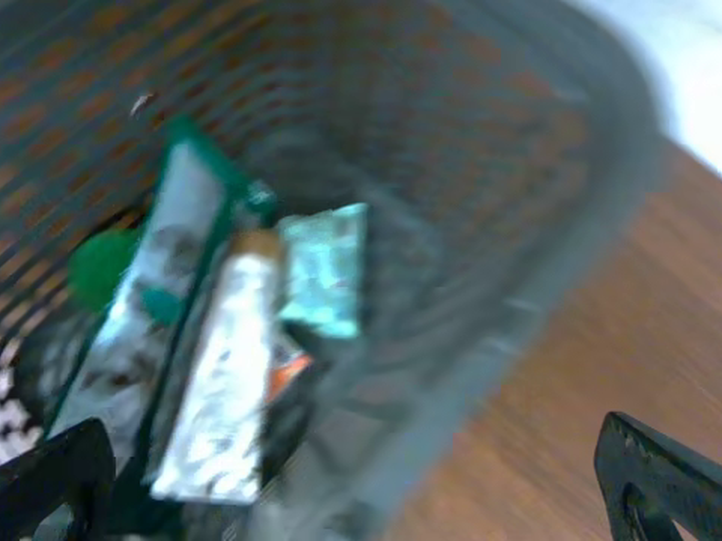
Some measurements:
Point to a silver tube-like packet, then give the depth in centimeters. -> 229,392, 37 cm
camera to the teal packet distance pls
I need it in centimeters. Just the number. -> 42
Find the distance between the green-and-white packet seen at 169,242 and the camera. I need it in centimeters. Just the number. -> 35
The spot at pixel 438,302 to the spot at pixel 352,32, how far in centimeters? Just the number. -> 24
